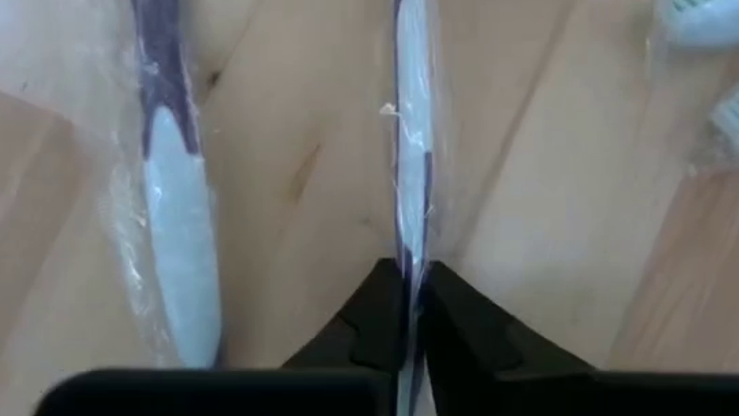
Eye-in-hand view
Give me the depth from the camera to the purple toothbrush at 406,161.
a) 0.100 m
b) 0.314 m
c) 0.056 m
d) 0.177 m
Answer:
a) 0.100 m
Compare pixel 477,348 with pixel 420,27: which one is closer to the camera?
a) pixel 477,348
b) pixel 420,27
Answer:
a) pixel 477,348
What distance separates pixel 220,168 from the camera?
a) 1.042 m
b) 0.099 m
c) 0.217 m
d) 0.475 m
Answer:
b) 0.099 m
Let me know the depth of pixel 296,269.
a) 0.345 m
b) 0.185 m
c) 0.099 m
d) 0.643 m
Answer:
c) 0.099 m
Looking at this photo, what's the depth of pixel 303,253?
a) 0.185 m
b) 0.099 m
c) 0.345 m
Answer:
b) 0.099 m
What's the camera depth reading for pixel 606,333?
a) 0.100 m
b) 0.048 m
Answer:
a) 0.100 m
